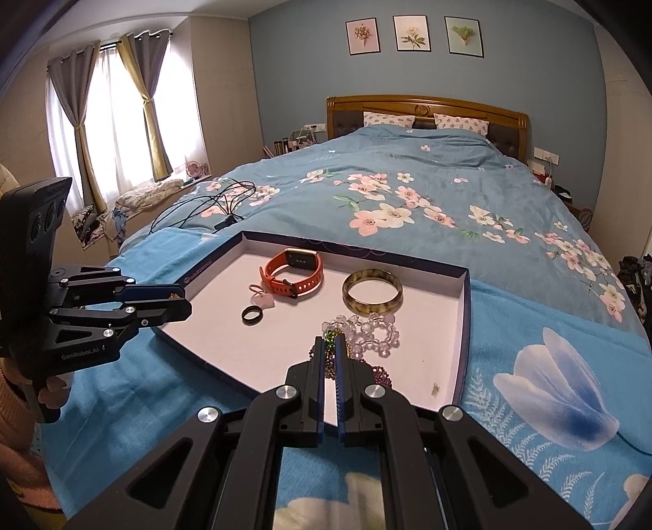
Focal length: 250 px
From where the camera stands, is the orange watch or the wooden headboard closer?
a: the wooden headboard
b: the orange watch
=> b
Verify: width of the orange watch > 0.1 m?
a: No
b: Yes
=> a
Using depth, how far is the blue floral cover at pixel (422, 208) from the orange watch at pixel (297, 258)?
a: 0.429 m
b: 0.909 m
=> a
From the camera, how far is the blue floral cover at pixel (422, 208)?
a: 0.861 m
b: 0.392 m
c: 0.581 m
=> c
